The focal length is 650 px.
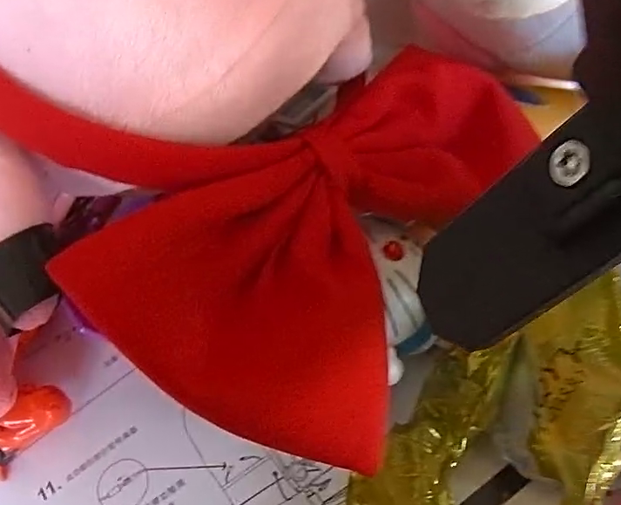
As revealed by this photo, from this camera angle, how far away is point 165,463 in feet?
0.748

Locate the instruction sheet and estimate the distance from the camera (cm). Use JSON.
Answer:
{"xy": [145, 471], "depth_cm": 22.7}

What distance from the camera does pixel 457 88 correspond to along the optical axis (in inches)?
6.76

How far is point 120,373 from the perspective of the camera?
25.5 centimetres

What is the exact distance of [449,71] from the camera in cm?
17.3

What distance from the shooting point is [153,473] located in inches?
8.91

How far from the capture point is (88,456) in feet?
0.767
